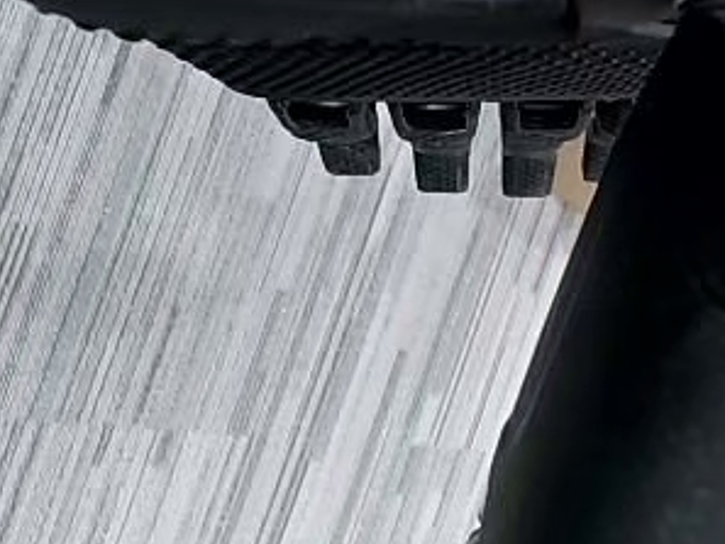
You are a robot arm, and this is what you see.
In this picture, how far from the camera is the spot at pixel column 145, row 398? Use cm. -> 80.8
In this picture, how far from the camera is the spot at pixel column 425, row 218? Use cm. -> 103.2
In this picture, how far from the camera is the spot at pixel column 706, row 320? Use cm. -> 5.7
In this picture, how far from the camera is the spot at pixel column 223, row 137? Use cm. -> 77.0
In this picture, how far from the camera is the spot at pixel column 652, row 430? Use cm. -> 6.2
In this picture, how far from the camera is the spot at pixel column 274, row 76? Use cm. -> 9.6
